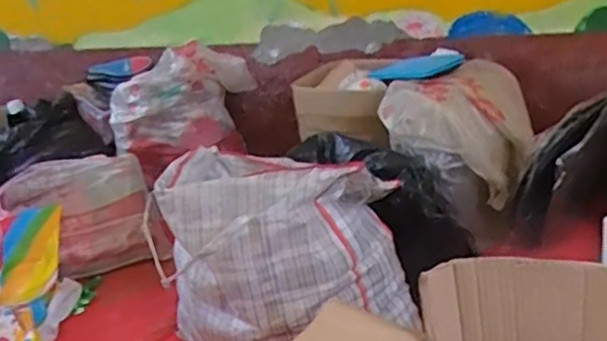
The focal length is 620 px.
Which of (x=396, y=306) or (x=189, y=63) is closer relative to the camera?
(x=396, y=306)

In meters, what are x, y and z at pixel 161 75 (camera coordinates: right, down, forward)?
(-0.475, -0.316, 2.057)

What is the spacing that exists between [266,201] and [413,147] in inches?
24.84

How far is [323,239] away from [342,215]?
0.224 feet

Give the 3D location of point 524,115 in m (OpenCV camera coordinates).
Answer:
(0.675, -0.168, 1.885)

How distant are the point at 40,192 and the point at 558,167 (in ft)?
5.076

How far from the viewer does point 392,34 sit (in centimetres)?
203.8

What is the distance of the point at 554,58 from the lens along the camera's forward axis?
1.836 m

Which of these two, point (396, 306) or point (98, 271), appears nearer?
point (396, 306)

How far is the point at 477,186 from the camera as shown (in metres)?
1.619

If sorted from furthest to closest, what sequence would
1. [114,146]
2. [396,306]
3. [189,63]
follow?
1. [114,146]
2. [189,63]
3. [396,306]

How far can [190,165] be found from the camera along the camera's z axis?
1268 millimetres

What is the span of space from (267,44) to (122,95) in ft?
1.860

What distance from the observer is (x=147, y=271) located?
1.827 m

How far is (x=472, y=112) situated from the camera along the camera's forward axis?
1.614m

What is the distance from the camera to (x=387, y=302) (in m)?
1.220

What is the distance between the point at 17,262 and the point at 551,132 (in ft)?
4.868

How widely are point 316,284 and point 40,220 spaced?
96.0 cm

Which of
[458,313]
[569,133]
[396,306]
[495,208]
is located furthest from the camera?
[495,208]

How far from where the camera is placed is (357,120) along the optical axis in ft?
6.394

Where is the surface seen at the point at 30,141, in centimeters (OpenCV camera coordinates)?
(-115.8, -12.4, 261.3)

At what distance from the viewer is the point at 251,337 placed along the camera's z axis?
46.59 inches

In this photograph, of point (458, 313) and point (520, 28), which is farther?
point (520, 28)
